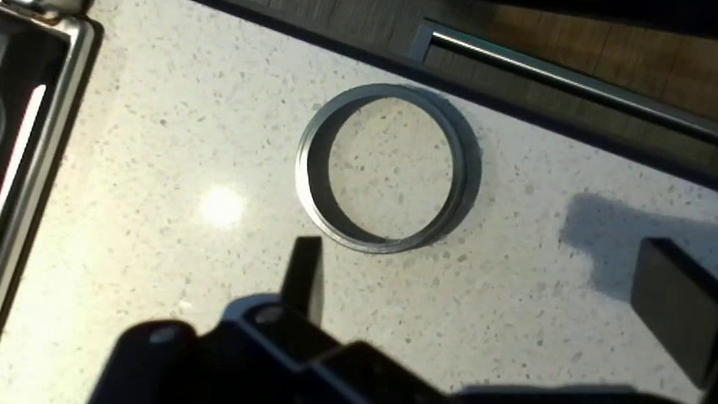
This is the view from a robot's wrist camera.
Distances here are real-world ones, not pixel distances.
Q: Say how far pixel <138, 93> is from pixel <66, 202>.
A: As the crow flies, pixel <138, 93> to pixel <66, 202> is 0.08 meters.
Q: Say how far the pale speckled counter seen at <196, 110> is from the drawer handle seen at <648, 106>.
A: As the crow flies, the pale speckled counter seen at <196, 110> to the drawer handle seen at <648, 106> is 0.27 meters.
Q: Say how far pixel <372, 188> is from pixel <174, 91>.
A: As the crow flies, pixel <372, 188> to pixel <174, 91> is 0.12 meters.
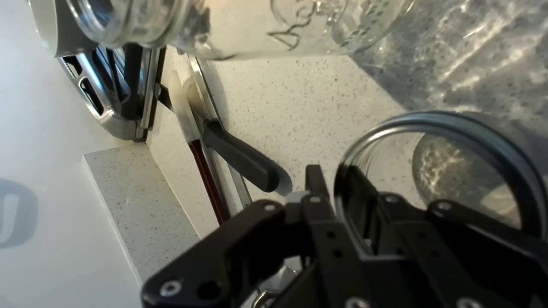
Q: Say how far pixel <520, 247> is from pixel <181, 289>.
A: As the crow flies, pixel <520, 247> to pixel <181, 289> is 0.10 meters.
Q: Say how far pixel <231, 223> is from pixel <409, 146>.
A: As the crow flies, pixel <231, 223> to pixel <409, 146> is 0.15 meters.
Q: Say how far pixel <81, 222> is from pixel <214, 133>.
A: As the crow flies, pixel <81, 222> to pixel <214, 133> is 0.27 meters.
